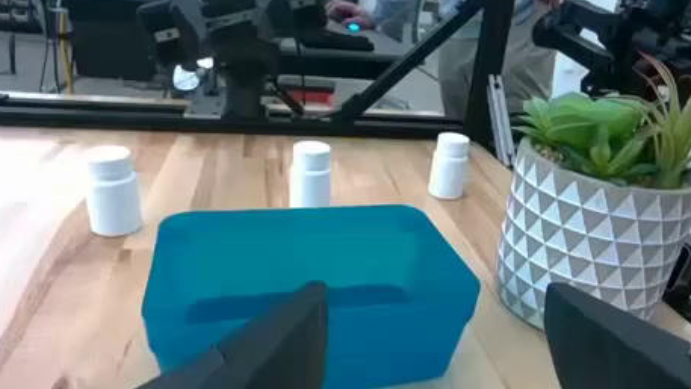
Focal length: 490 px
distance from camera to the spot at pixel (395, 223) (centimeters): 38
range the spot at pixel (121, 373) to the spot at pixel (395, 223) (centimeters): 24
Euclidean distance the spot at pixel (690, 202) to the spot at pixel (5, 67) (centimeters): 365
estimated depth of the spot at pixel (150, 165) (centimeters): 77
